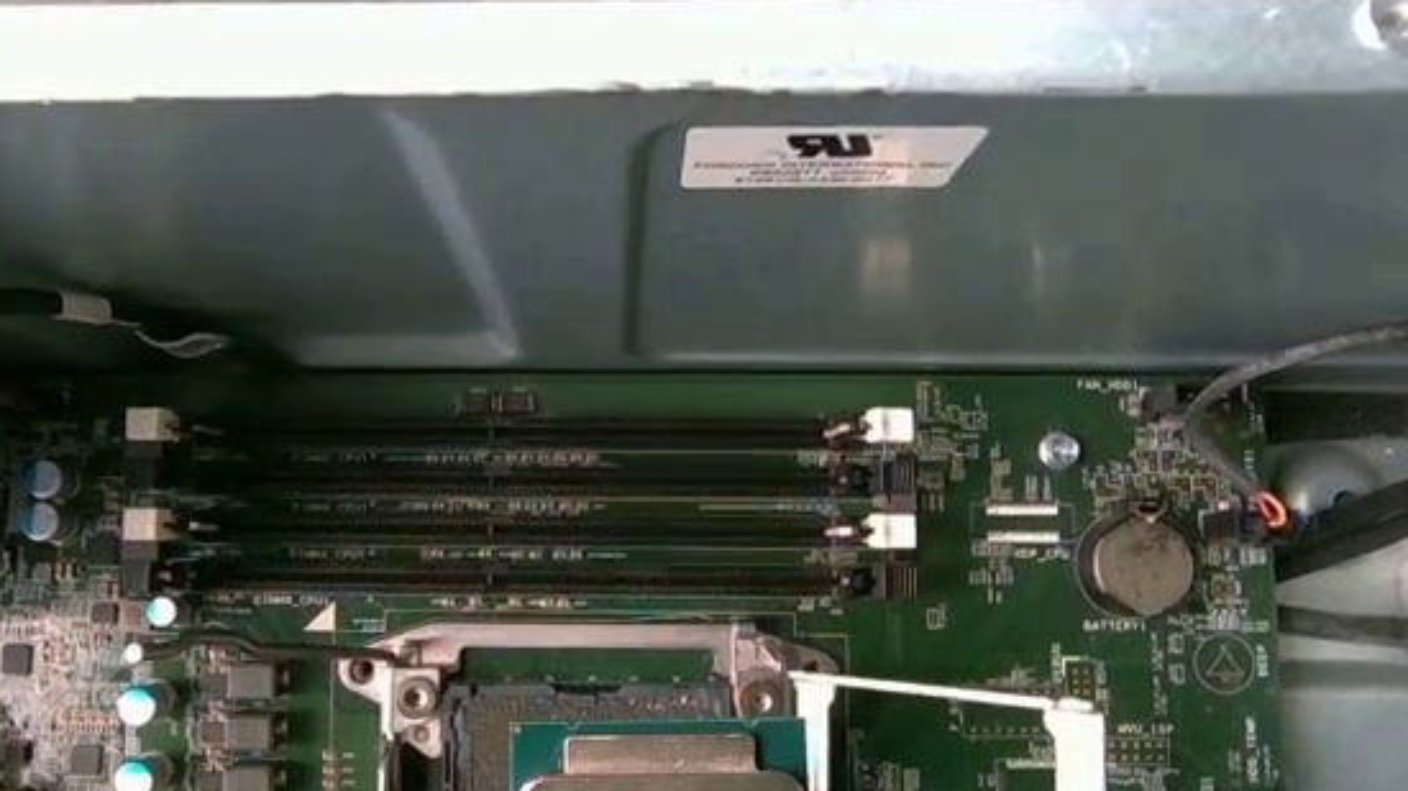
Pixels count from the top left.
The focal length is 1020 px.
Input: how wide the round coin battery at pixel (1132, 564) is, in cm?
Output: Approximately 2.3 cm.
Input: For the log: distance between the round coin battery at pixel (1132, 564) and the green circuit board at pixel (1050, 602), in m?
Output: Approximately 0.017 m.
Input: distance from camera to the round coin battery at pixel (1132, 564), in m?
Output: Approximately 0.204 m.
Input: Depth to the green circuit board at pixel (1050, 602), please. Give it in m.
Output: Approximately 0.209 m.
